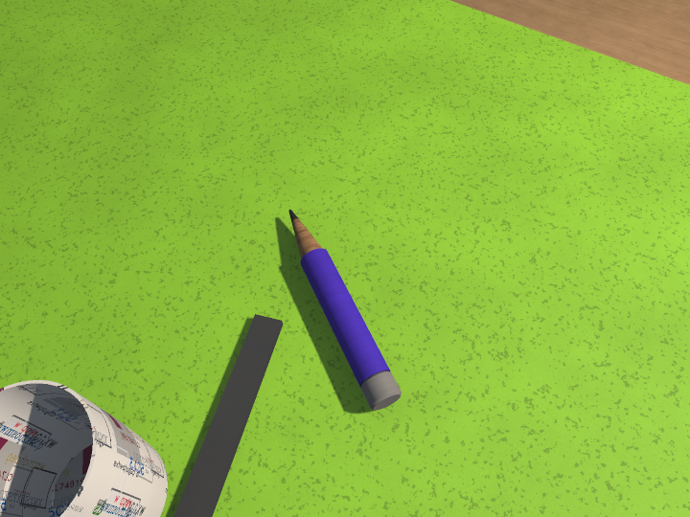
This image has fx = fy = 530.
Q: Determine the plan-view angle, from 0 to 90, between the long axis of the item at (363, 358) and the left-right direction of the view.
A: 66 deg.
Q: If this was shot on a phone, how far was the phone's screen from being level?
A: 32 deg.
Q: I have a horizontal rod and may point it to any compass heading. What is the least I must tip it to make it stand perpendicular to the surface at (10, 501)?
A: 1 deg.
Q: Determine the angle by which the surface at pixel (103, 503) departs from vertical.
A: 0 deg.
